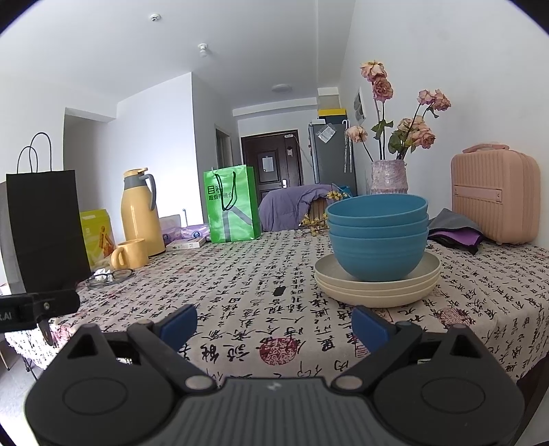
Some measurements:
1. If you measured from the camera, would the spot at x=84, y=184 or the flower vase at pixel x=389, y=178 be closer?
The flower vase at pixel x=389, y=178
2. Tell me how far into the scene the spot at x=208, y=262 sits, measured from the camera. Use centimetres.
Around 66 centimeters
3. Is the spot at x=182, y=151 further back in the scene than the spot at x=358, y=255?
Yes
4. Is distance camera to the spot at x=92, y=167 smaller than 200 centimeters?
No
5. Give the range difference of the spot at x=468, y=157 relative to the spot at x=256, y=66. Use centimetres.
Around -236 centimeters
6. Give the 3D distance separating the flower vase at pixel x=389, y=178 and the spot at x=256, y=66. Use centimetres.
Around 319 centimeters
